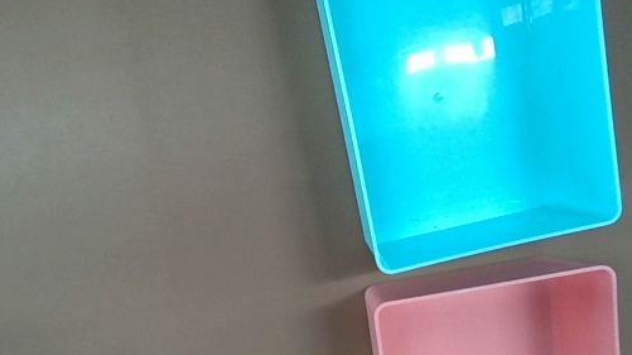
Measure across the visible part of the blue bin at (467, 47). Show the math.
Actual span ≈ 24.4 cm
Opposite edges: (339, 109), (606, 81)
Apparent span = sqrt((606 - 339)^2 + (109 - 81)^2) = 268 px
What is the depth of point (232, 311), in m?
0.583
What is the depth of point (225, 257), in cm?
57.2
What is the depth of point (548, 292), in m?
0.580
